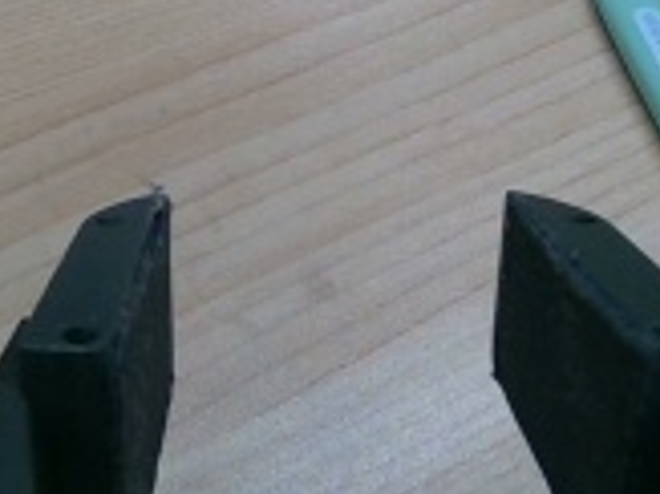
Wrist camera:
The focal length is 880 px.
**Give the 3D distance separating the spot at pixel (x=625, y=491) and the spot at pixel (x=382, y=119).
[A] 0.236m
[B] 0.452m
[C] 0.123m
[D] 0.866m**
C

**Tell me how far into the scene the spot at pixel (x=374, y=321) sits, measured from the camera.
[A] 0.165m
[B] 0.620m
[C] 0.319m**
A

**Along the viewing direction, how far away is the spot at pixel (x=625, y=491)?
[A] 0.078m
[B] 0.011m
[C] 0.021m
[D] 0.040m**
A

**Tell me how far into the scene the spot at pixel (x=382, y=119) sits, measured from the camera.
[A] 0.190m
[B] 0.095m**
A

**Tell me the distance between the camera and the spot at pixel (x=483, y=244).
[A] 0.041m
[B] 0.085m
[C] 0.175m**
C

**How far apart are the spot at pixel (x=374, y=321) and the spot at pixel (x=483, y=244) in real space, point to point?
[A] 0.054m
[B] 0.028m**
B

**How far away does the spot at pixel (x=240, y=257) sit from the point where this was shot?
[A] 0.250m
[B] 0.115m
[C] 0.170m
[D] 0.369m**
C

**How far is the spot at pixel (x=78, y=143) from where the picture was taken?
[A] 0.181m
[B] 0.089m
[C] 0.043m
[D] 0.370m**
A

